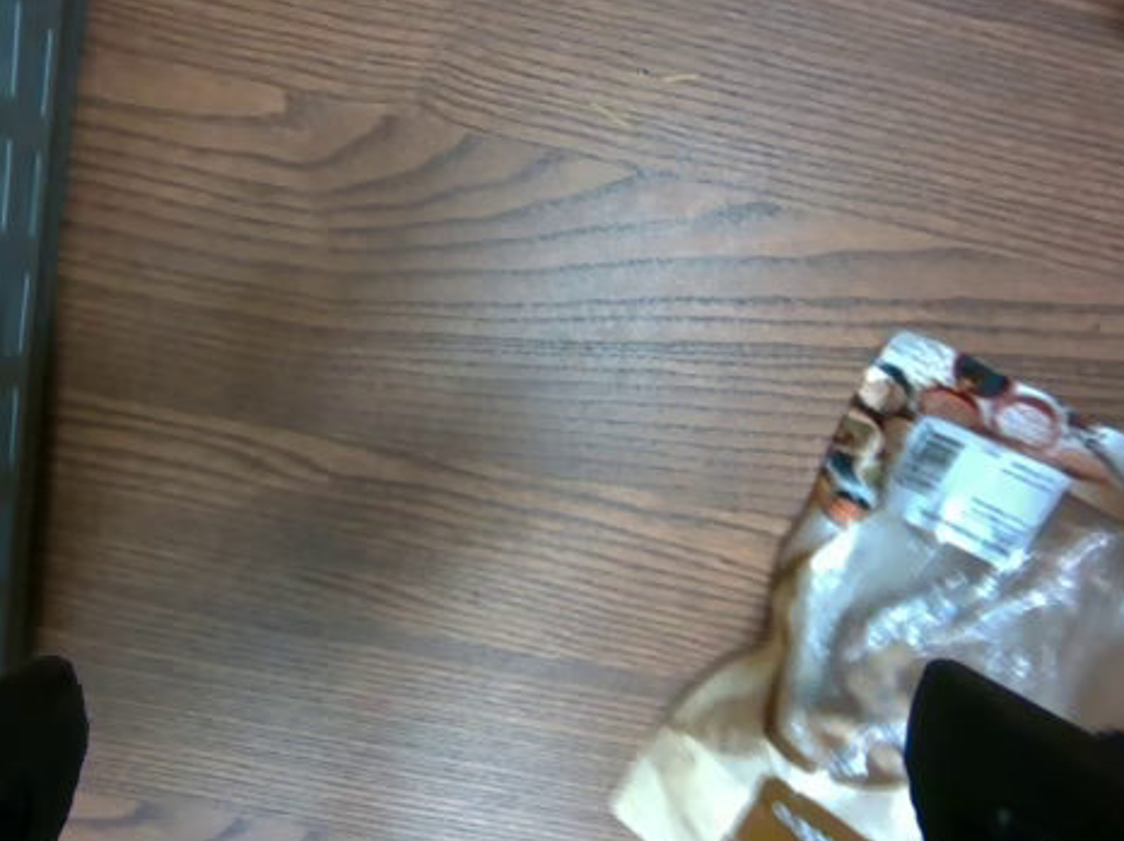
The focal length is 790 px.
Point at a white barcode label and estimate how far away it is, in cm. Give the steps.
Pixel: (973, 492)
Opposite edges: (951, 542), (996, 443)
Size in the image = sqrt((996 - 951)^2 + (542 - 443)^2) = 109 px
True size ≈ 4.3 cm
Depth = focal length * true size / size in the image = 790 * 4.3 / 109 = 31.2 cm
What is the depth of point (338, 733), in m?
0.317
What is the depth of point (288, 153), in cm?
28.5
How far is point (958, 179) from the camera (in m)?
0.298
